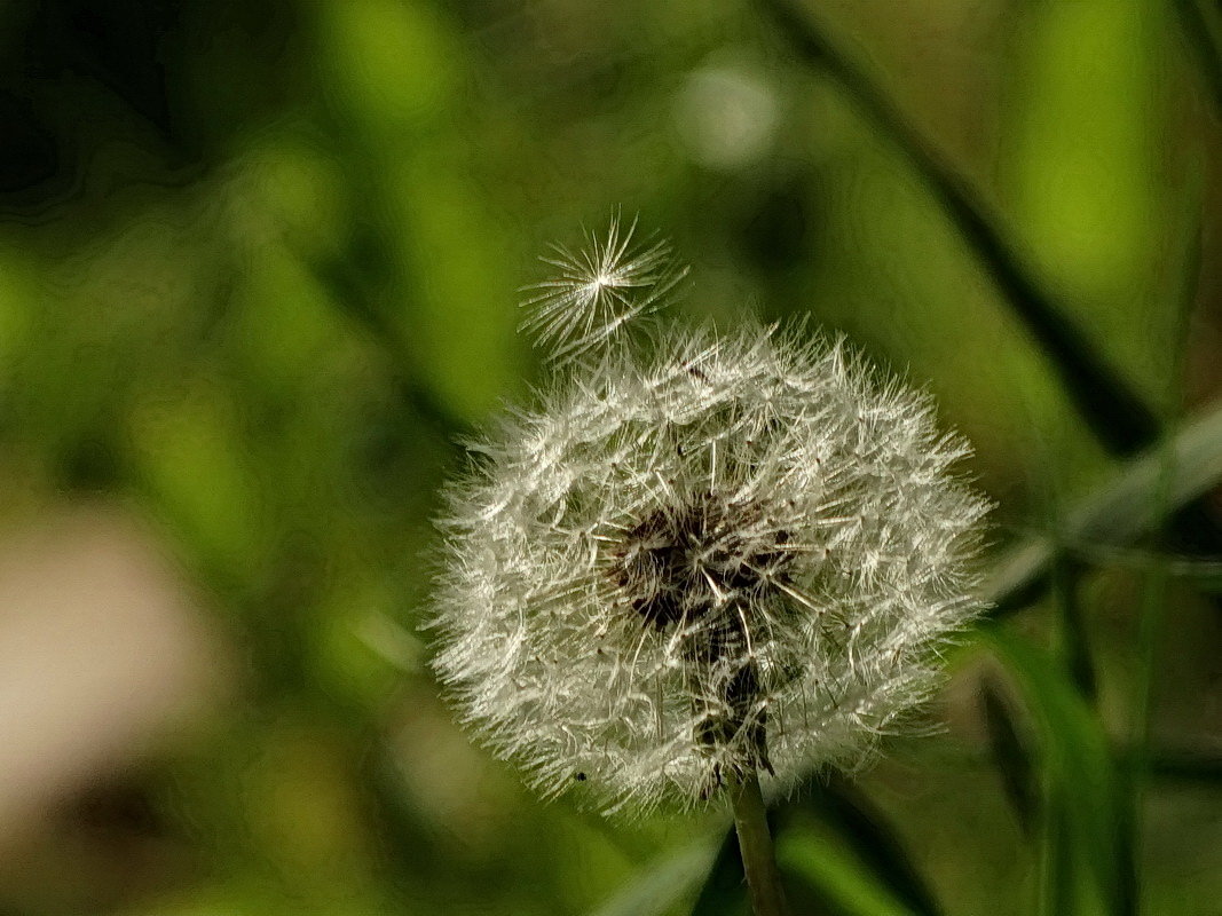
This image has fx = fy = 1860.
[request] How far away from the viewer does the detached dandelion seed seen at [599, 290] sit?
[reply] 0.129 meters
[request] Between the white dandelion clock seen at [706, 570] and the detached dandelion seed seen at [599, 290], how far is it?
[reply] 0.024 meters
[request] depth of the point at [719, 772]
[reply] 0.114 meters
